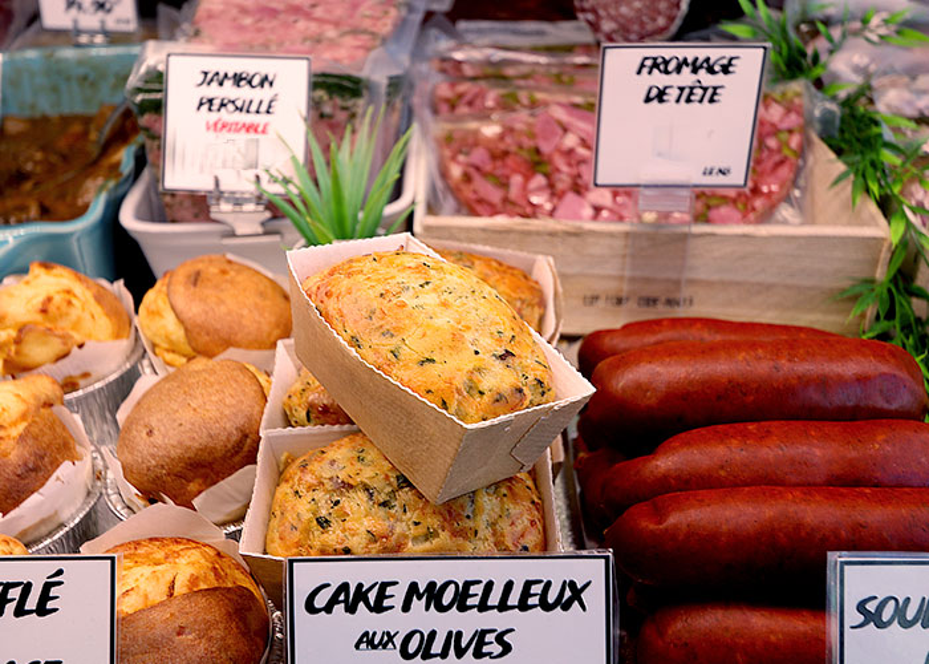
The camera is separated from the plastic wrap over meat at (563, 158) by 0.786 m.
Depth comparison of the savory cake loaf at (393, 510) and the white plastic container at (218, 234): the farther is the white plastic container.
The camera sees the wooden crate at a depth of 0.733 m.
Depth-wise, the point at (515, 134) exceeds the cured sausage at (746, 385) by 0.237 m.
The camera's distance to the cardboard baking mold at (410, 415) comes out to 0.488 m.
